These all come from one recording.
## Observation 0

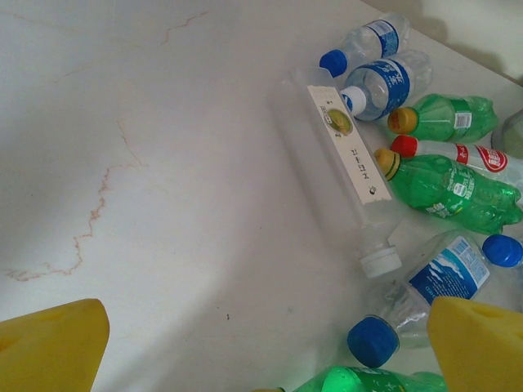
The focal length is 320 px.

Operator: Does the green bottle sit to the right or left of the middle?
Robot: Right
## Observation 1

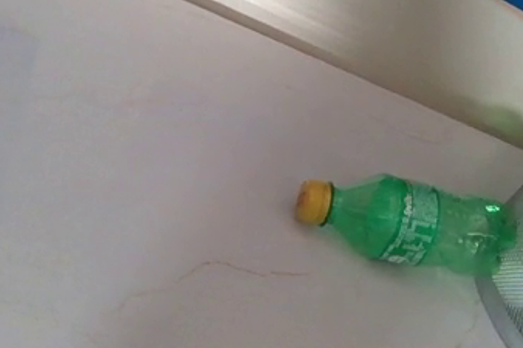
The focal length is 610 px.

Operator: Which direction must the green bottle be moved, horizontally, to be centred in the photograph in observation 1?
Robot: Left
